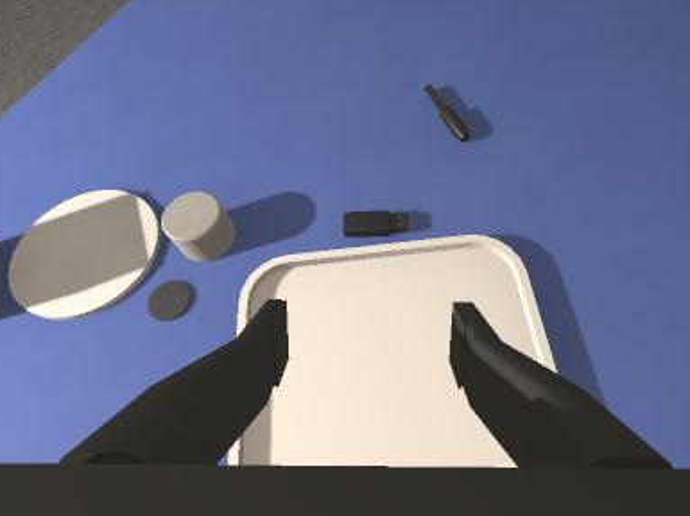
**how far the coin at (169, 300) from gripper fingers
(Unit: cm) Digits only.**
17.3

**How far in the gripper's pointing direction does the cylinder at (198, 226) lie beyond the fingertips? (Unit: cm) Digits only.**
12.3

**How far the fingers are from the plug at (375, 223)? (Unit: cm) Digits only.**
13.8

**Sideways move to line up with the coaster at (85, 255), please. (Unit: cm) Digits only. Positive means right.**
-18.3

**For the tray at (384, 353), what's the left/right correction for the gripper? (Unit: cm) Digits only. Use signs: + is right.**
+0.7

**How far am I from the spot at pixel (33, 303), measured at the fingertips? (Unit: cm) Digits only.**
24.0

